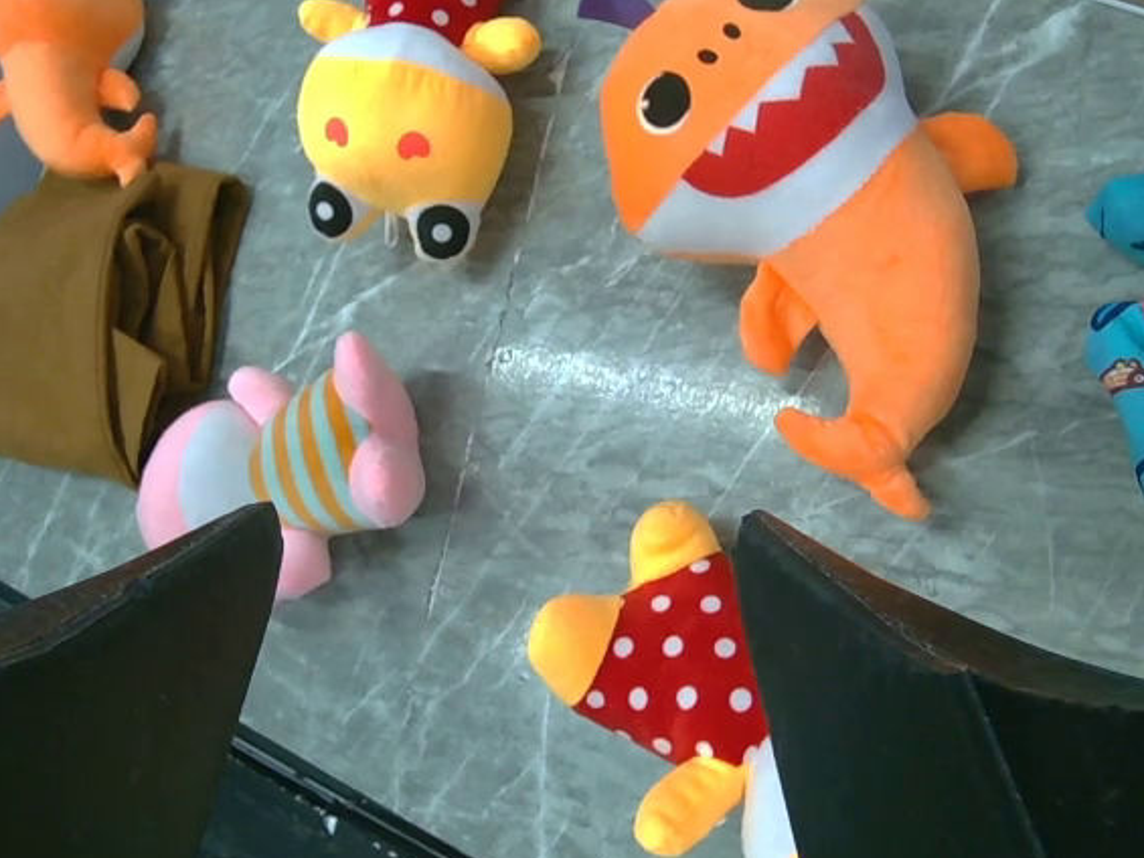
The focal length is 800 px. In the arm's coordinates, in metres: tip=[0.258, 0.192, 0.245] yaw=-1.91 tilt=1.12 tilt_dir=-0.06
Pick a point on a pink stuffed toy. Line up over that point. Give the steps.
Pink stuffed toy: pixel (327, 452)
Going straight down, the gripper lands at: (788, 549)
Gap right in the image ~ -0.208 m
Gap up in the image ~ 0.049 m
Image right, in the arm's axes = (cos(yaw), sin(yaw)) = (cos(-1.91), sin(-1.91)) = (-0.333, -0.943)
Image up, in the arm's axes = (-sin(yaw), cos(yaw)) = (0.943, -0.333)
Move = gap right * image right + gap up * image up = -0.208 * (-0.333, -0.943) + 0.049 * (0.943, -0.333) = (0.115, 0.180) m
Target = tip + move = (0.258, 0.192) + (0.115, 0.180) = (0.373, 0.372) m
Distance to move = sqrt(0.115**2 + 0.180**2) = 0.214 m
Lined up to begin with (within 0.02 m)? 0.214 >= 0.02, so no
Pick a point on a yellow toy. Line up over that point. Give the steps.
Yellow toy: pixel (403, 110)
Going straight down, the gripper lands at: (788, 549)
Gap right in the image ~ -0.152 m
Gap up in the image ~ 0.211 m
Image right, in the arm's axes = (cos(yaw), sin(yaw)) = (cos(-1.91), sin(-1.91)) = (-0.333, -0.943)
Image up, in the arm's axes = (-sin(yaw), cos(yaw)) = (0.943, -0.333)
Move = gap right * image right + gap up * image up = -0.152 * (-0.333, -0.943) + 0.211 * (0.943, -0.333) = (0.250, 0.073) m
Target = tip + move = (0.258, 0.192) + (0.250, 0.073) = (0.508, 0.265) m
Distance to move = sqrt(0.250**2 + 0.073**2) = 0.260 m
Lined up to begin with (within 0.02 m)? 0.260 >= 0.02, so no
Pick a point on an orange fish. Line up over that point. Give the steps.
Orange fish: pixel (768, 144)
Going straight down, the gripper lands at: (788, 549)
Gap right in the image ~ 0.021 m (measured parallel to the ground, though from here the point appears left of the landing spot)
Gap up in the image ~ 0.142 m
Image right, in the arm's axes = (cos(yaw), sin(yaw)) = (cos(-1.91), sin(-1.91)) = (-0.333, -0.943)
Image up, in the arm's axes = (-sin(yaw), cos(yaw)) = (0.943, -0.333)
Move = gap right * image right + gap up * image up = 0.021 * (-0.333, -0.943) + 0.142 * (0.943, -0.333) = (0.127, -0.067) m
Target = tip + move = (0.258, 0.192) + (0.127, -0.067) = (0.385, 0.125) m
Distance to move = sqrt(0.127**2 + (-0.067)**2) = 0.144 m
Lined up to begin with (within 0.02 m)? 0.144 >= 0.02, so no
